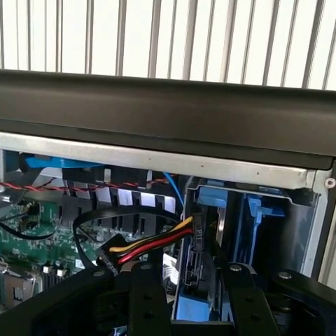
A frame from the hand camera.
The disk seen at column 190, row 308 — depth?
17 centimetres.
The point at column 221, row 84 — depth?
14 centimetres.
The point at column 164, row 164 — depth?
15 centimetres.
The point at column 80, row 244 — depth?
35 centimetres.
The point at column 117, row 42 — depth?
32 centimetres.
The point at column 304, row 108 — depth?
13 centimetres.
